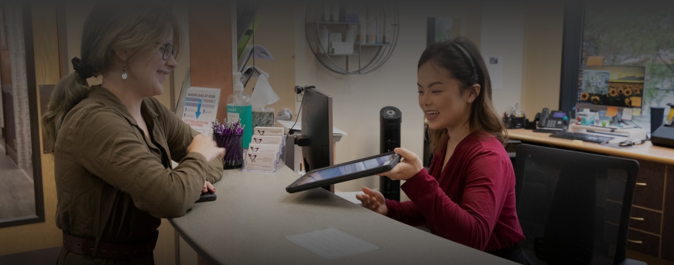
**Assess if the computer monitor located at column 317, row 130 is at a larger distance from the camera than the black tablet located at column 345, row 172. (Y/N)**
Y

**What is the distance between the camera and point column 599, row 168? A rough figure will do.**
2.4 metres

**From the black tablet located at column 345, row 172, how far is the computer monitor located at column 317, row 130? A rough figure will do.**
0.4 metres

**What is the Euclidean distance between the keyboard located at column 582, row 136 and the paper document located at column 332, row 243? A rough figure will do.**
2.6 metres

